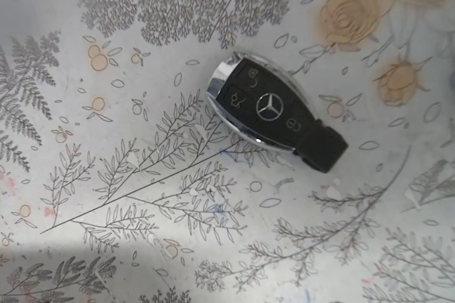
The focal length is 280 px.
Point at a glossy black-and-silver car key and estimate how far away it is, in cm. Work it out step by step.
Position in the image: (257, 98)
Edge pixels: (217, 67), (336, 161)
Span in the image = sqrt((336 - 217)^2 + (161 - 67)^2) = 152 px
Actual span: about 7.6 cm
Distance = focal length * actual span / span in the image = 280 * 7.6 / 152 = 14.0 cm
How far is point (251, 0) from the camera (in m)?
0.154
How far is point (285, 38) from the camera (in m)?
0.151
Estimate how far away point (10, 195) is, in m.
0.198
